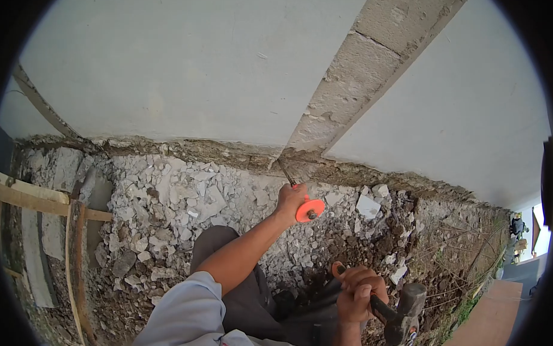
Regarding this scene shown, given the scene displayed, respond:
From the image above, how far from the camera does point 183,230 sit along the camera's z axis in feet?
1.680

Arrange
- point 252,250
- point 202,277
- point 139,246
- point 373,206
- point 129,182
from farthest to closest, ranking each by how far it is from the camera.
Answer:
point 373,206
point 129,182
point 139,246
point 252,250
point 202,277

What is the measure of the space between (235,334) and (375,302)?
8.82 inches

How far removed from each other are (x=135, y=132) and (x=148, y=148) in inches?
4.03

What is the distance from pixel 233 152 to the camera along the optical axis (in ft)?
1.631

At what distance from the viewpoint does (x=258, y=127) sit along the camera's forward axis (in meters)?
0.386

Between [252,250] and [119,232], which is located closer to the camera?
[252,250]

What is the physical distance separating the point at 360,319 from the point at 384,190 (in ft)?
1.960

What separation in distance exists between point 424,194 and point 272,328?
963mm

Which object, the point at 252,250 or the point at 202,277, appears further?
the point at 252,250

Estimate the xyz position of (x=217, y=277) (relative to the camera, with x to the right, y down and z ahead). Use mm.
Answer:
(-120, 212, 322)

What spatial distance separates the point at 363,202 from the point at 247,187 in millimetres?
483

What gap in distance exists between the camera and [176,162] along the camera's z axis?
551mm

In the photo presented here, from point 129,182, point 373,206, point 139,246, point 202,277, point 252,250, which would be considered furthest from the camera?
point 373,206

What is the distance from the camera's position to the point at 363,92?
0.277 m

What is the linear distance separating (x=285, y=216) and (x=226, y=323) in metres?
0.288

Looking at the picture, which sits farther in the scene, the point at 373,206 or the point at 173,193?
the point at 373,206

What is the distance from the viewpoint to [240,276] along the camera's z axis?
35.1cm

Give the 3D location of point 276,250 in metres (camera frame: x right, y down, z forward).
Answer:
(-0.001, 0.296, 0.672)

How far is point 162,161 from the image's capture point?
1.703 ft

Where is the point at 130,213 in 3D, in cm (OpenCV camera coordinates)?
(-51.0, 13.4, 48.6)

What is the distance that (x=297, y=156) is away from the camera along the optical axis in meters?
0.601

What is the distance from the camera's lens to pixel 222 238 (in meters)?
0.419
